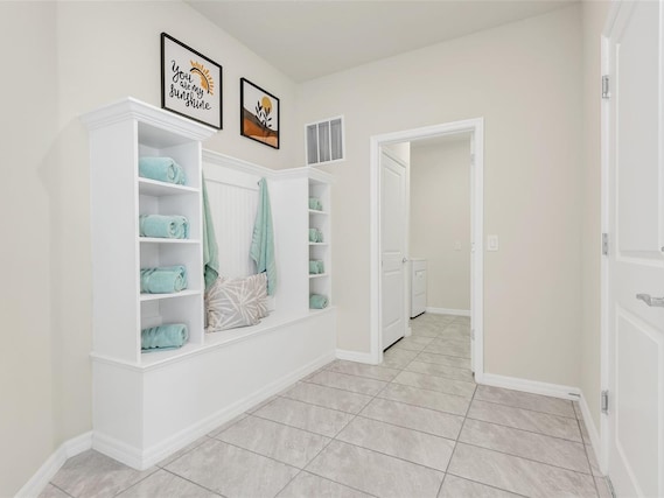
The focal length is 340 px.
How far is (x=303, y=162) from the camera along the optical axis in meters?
3.50

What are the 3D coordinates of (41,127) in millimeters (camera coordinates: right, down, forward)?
(-1365, -571, 1645)

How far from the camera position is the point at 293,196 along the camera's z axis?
3.06 m

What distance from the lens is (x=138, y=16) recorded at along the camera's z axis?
213 cm

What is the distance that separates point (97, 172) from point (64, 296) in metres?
0.67

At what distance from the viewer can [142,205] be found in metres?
2.11

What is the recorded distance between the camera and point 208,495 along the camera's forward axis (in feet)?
4.85

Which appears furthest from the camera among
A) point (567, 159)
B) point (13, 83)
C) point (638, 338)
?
point (567, 159)

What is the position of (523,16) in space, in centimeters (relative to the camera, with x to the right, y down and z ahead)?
(142, -172, 249)

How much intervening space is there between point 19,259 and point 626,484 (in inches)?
102

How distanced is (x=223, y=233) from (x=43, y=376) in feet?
4.45

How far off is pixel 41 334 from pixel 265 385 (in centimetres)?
132

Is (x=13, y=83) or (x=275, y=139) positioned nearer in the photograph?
(x=13, y=83)

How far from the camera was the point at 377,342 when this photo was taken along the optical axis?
3134mm

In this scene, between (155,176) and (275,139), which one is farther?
(275,139)

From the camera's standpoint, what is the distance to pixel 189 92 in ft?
8.09

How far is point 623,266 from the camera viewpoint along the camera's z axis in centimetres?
133

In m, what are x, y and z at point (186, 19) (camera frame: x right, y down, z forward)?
(-1.03, -1.63, 2.45)

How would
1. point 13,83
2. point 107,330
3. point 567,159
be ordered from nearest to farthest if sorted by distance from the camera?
point 13,83 < point 107,330 < point 567,159

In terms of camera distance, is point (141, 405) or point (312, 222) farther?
point (312, 222)

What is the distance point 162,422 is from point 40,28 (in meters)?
2.00

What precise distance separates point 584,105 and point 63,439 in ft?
11.9

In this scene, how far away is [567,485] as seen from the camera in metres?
1.47
